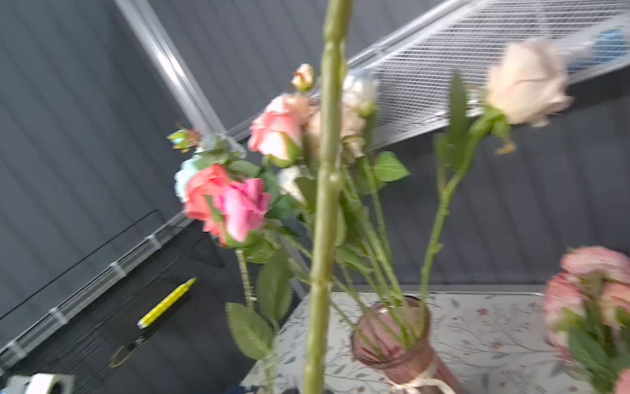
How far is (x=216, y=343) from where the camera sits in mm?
870

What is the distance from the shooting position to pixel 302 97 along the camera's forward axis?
0.428 metres

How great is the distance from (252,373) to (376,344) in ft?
1.730

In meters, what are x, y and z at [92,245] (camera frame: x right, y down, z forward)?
(-0.454, 0.093, 0.717)

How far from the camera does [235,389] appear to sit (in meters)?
0.800

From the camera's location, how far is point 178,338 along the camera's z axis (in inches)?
31.89

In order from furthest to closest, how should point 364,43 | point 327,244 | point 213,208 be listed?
point 364,43, point 213,208, point 327,244

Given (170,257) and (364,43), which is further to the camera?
(170,257)

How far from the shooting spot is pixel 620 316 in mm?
459

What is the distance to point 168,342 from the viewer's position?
31.28 inches

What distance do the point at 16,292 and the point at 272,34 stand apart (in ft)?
2.112

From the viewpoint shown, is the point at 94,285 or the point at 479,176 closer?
the point at 479,176

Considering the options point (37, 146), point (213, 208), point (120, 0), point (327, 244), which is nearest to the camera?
point (327, 244)

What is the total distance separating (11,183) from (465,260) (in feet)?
2.874

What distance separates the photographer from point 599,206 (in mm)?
529

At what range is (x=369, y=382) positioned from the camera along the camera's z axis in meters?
0.636

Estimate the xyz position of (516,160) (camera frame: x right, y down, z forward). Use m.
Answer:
(0.314, -0.052, 0.560)

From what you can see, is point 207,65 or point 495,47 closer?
point 495,47

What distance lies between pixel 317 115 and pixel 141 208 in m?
0.559

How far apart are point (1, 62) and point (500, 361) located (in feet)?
3.277

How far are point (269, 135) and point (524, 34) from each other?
31.7cm

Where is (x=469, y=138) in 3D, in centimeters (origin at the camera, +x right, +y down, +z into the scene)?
(14.1, -5.0, 32.9)

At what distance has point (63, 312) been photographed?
2.136 feet
